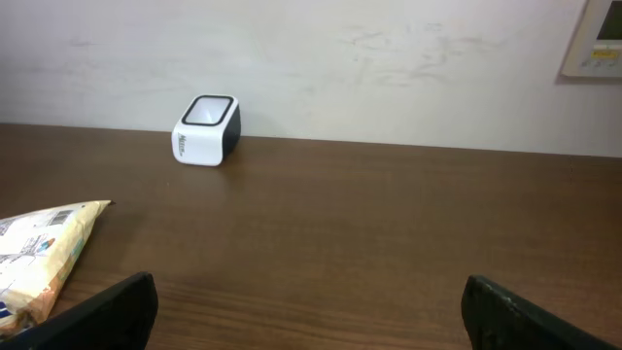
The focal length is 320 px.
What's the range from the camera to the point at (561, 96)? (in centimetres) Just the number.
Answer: 53.7
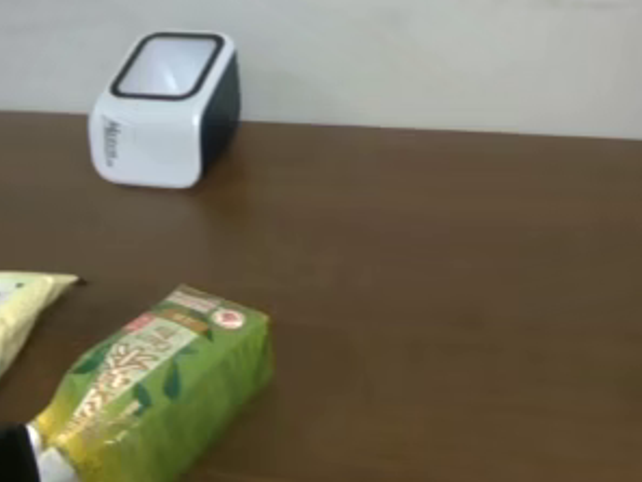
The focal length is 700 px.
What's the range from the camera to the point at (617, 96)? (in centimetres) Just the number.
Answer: 57.1
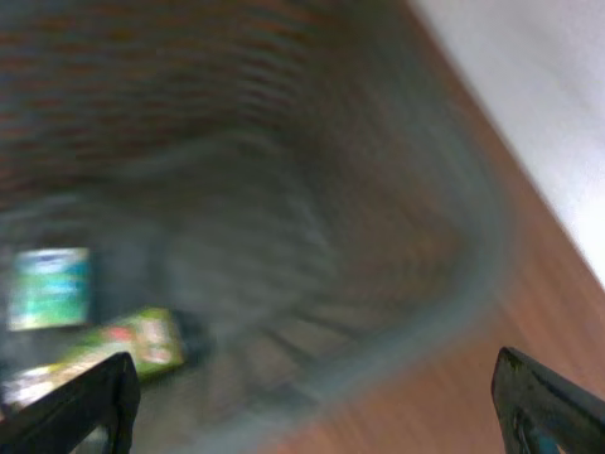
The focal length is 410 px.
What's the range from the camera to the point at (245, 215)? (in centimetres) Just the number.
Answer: 47.4
